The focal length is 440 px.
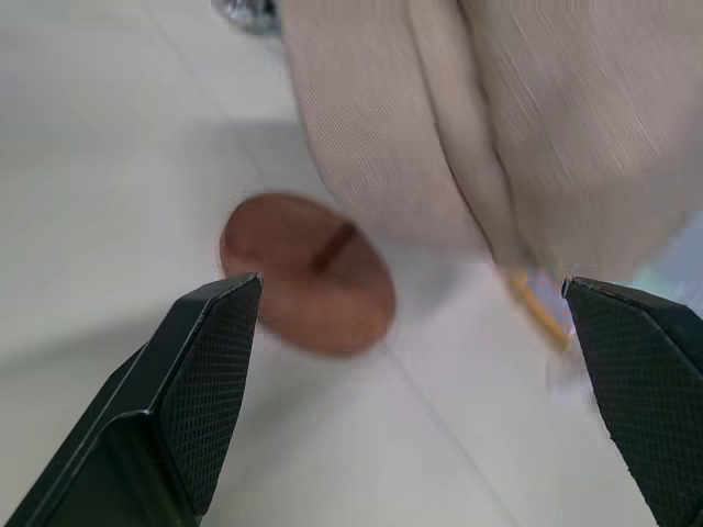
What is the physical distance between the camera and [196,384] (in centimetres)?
7.0

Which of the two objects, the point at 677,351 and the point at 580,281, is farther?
the point at 580,281

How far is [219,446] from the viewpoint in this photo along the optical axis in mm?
80

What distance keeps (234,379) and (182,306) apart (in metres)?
0.019

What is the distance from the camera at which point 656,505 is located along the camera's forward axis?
7.3 cm

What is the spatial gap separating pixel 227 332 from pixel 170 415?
0.022 meters

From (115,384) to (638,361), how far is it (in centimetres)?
8.8

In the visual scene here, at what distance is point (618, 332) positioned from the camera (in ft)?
0.275

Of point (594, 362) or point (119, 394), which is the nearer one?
point (119, 394)

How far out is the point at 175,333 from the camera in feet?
0.235

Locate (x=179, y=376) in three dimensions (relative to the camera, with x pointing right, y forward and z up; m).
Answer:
(-0.025, 0.065, -0.017)

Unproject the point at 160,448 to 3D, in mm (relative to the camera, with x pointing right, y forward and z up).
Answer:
(-27, 62, -27)

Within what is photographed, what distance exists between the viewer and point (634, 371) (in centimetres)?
7.9

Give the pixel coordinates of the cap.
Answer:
(483, 122)

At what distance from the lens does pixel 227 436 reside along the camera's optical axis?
8.4cm

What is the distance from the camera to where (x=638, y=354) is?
0.254ft

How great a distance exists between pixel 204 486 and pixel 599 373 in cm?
8.2
